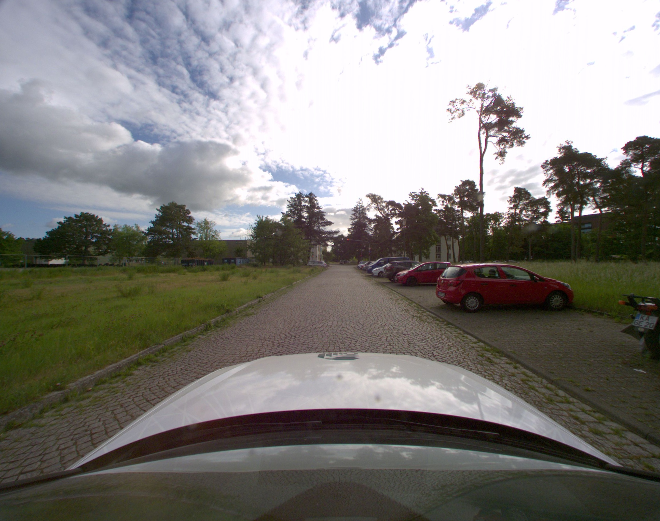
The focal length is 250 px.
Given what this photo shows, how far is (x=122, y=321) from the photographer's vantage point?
5574mm

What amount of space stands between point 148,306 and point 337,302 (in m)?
6.38

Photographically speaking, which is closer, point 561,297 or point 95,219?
point 561,297

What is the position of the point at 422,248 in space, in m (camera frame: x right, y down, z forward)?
(22.31, -2.69, 62.81)

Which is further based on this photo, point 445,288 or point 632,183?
point 632,183

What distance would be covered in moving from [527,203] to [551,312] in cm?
7904

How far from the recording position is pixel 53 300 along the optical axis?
9.82 meters

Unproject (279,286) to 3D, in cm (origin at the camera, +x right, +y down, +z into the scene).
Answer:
(-316, 156, 1425)

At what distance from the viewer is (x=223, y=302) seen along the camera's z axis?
8182mm

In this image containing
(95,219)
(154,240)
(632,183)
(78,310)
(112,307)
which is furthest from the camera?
(95,219)

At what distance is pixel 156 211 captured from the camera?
70.2 metres

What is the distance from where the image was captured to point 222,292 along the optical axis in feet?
36.9

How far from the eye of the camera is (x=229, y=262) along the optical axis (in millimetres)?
41713

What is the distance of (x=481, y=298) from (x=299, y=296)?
22.9ft

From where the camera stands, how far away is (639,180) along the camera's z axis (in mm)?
39519

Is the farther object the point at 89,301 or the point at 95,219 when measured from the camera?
the point at 95,219

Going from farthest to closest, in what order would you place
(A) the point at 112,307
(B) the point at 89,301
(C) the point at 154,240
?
(C) the point at 154,240 > (B) the point at 89,301 > (A) the point at 112,307

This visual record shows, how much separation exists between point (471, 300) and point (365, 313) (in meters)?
3.28

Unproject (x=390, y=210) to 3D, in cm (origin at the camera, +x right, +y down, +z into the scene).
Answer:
(1136, -973, 5044)

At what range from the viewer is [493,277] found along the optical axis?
7758 mm

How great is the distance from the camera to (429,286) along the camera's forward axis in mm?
16050

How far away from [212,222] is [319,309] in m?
78.7

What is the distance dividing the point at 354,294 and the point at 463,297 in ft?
15.5
